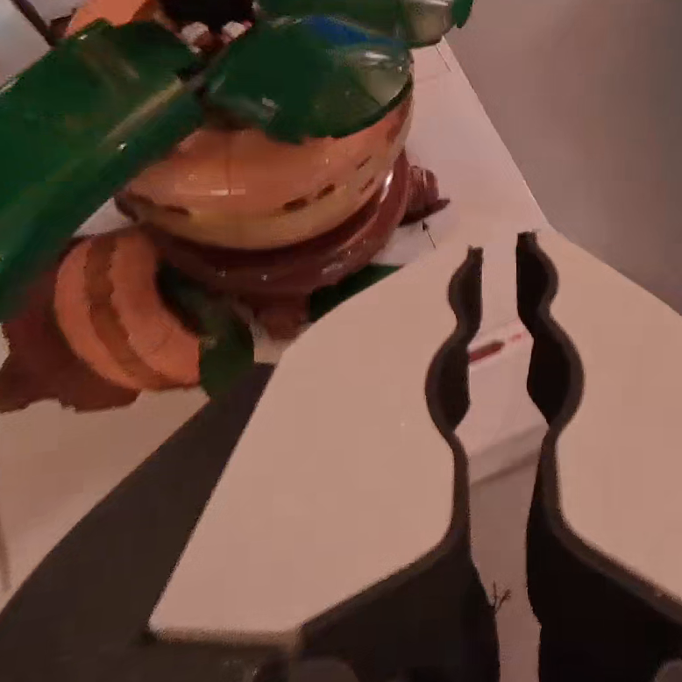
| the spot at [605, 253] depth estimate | 22.0 centimetres |
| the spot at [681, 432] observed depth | 7.6 centimetres |
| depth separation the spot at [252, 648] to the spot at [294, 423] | 2.2 centimetres |
